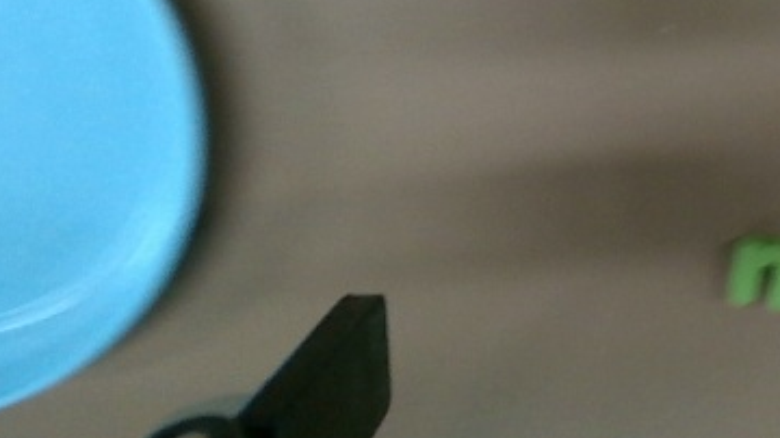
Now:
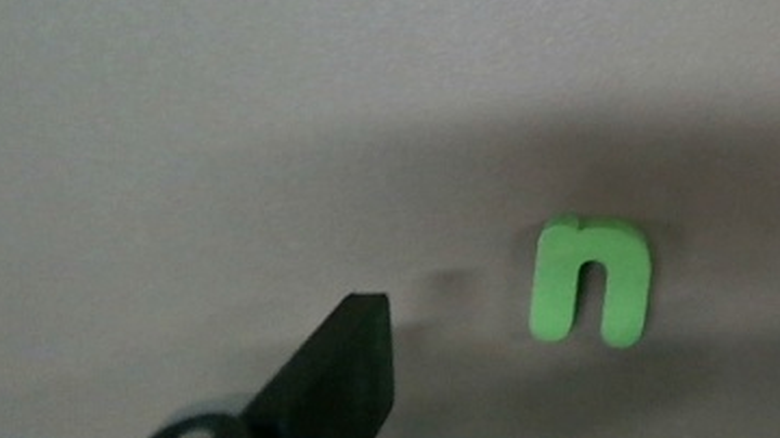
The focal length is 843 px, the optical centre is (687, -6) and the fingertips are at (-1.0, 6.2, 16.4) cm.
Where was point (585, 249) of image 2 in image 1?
[767, 256]
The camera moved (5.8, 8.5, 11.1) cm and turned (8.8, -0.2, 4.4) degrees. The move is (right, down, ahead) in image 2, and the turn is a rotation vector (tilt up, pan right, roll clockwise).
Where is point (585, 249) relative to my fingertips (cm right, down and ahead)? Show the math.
In image 1: (767, 256)
Lens distortion: small
With the camera's turn undone = (767, 256) rotated by (-8.8, 0.2, -4.4) degrees = (801, 399)
Parallax in x = 801 - 585 = 216 px
Pixels from centre = 801 - 687 = 114 px
Depth = (focal length × move right - pixels from centre × move ahead) / parallax = (843 × 5.8 - 114 × 11.1) / 216 = (4889.4 - 1265.4) / 216 = 3624 / 216 = 16.8 cm
Right of the camera = (x - centre x) × depth / focal length = (585 - 687) × 16.8 / 843 = -2.0 cm
Down from the camera = (y - centre y) × depth / focal length = (249 - (-6)) × 16.8 / 843 = 5.1 cm
From the fingertips = (right, down, depth) - fingertips = (-2.0, 5.1, 16.8) - (-1.0, 6.2, 16.4) = (-1.0, -1.1, 0.4) cm
If I closed now, would that point be between the fingertips? maybe
